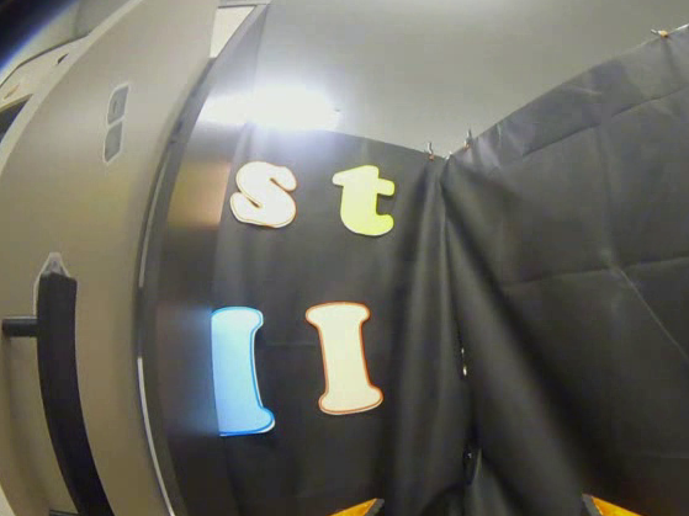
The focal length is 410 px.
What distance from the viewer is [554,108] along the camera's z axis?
83.8 centimetres

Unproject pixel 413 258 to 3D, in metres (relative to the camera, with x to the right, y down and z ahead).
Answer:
(0.213, 0.000, 1.208)

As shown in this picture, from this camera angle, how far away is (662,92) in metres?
0.517

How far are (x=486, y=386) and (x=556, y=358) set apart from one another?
0.272 metres

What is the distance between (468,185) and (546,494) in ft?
3.362

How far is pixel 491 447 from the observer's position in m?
0.848

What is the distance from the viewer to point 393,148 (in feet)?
4.549

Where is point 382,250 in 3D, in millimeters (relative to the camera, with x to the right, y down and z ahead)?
(114, -25, 1185)

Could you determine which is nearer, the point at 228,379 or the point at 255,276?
the point at 228,379

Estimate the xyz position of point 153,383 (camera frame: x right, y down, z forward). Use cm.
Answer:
(-18.2, 11.0, 31.1)

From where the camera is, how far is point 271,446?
2.608 feet

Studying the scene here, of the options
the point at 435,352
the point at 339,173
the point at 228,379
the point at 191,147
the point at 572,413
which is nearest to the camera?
the point at 191,147

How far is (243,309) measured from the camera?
2.791ft

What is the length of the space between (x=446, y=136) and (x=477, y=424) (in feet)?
4.310

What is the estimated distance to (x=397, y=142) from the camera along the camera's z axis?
1.695 metres

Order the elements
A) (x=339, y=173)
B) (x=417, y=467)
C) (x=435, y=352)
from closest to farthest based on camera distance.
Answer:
(x=417, y=467) → (x=435, y=352) → (x=339, y=173)

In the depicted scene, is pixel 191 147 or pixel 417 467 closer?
pixel 191 147

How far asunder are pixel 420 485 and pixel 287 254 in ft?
2.593

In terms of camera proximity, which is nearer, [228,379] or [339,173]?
[228,379]

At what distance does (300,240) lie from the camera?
41.88 inches

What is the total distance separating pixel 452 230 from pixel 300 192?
496 millimetres

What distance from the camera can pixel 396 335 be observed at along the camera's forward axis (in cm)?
108.1

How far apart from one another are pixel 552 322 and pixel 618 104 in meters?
0.567
